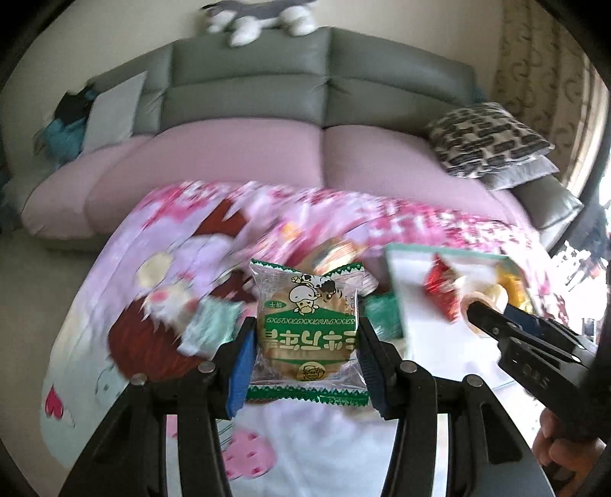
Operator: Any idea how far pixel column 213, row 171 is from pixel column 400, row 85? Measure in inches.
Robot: distance from pixel column 213, row 171 to pixel column 400, row 85 is roughly 35.2 inches
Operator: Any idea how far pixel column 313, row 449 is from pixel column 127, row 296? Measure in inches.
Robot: distance from pixel column 313, row 449 to pixel column 127, row 296 is roughly 11.8 inches
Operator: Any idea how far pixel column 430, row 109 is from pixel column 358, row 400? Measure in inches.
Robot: distance from pixel column 430, row 109 to pixel column 358, row 400 is roughly 44.8 inches
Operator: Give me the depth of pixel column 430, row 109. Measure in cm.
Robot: Pixel column 430, row 109 sits 76.8 centimeters from the camera.
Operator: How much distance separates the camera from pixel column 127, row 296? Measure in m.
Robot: The range from the camera to pixel column 127, row 296 is 0.256 meters.
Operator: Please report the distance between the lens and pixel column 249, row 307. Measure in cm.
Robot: The z-distance from the camera to pixel column 249, row 307 is 27.6 centimeters.
